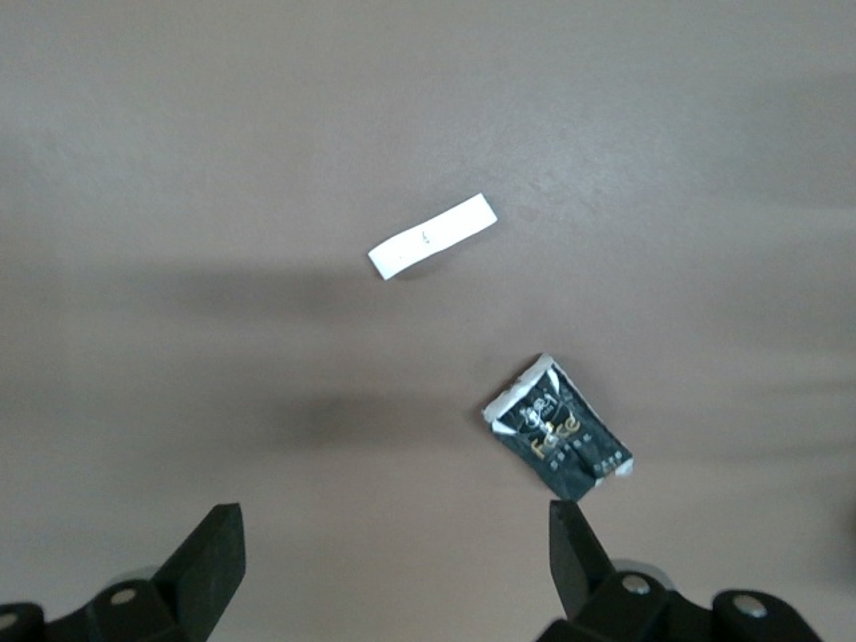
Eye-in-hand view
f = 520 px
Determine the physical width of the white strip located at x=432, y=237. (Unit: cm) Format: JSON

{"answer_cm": 1.9}

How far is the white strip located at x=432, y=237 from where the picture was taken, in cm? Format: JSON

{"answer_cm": 29.0}

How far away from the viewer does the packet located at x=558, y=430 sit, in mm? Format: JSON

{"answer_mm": 281}

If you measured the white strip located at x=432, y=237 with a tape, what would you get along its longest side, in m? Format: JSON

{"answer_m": 0.073}

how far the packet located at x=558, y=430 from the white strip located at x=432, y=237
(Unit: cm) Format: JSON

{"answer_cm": 12.7}

